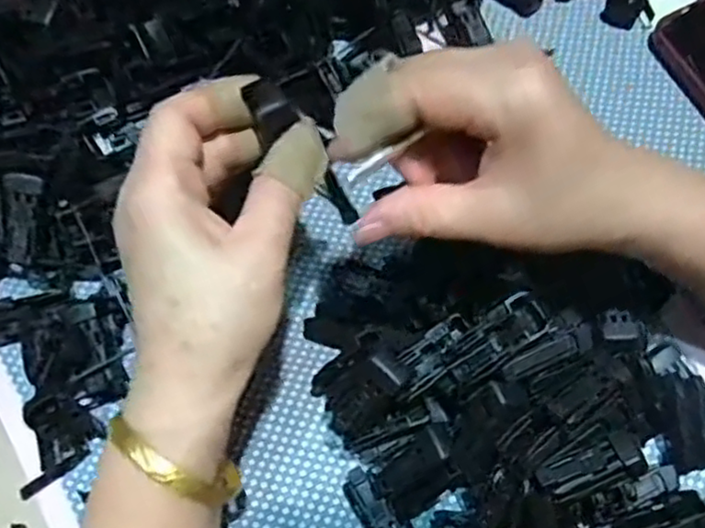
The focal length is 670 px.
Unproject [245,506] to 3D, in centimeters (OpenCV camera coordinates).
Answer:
(-5.2, 12.2, 33.6)

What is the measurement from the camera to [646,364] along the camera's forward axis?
0.977 ft

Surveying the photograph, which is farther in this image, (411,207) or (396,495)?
(396,495)

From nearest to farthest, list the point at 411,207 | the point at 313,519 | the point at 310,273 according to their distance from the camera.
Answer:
the point at 411,207 → the point at 313,519 → the point at 310,273

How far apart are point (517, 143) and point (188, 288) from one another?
124 mm

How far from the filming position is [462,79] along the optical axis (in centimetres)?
22.1

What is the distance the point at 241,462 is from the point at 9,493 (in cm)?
11.9

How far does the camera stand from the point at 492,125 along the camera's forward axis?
0.222 metres

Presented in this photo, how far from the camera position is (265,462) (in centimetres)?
34.5

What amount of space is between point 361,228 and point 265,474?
160 millimetres

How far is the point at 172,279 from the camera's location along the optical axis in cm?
24.6

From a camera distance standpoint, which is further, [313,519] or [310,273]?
[310,273]

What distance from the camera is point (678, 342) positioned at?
32.7 centimetres

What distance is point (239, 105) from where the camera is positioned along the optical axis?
27.8cm

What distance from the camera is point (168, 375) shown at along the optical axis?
245 mm

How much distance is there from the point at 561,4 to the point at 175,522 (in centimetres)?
37.8

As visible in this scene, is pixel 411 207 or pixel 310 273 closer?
pixel 411 207

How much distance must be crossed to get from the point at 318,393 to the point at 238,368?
106 millimetres

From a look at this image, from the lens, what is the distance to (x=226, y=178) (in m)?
0.294

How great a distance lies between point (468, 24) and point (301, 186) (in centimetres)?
21.0

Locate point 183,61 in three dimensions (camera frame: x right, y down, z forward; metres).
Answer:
(-0.085, -0.105, 0.388)

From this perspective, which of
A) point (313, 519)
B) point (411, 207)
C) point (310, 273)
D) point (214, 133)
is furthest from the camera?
point (310, 273)

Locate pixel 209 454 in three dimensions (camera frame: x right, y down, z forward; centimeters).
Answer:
(-5.2, 7.1, 25.3)
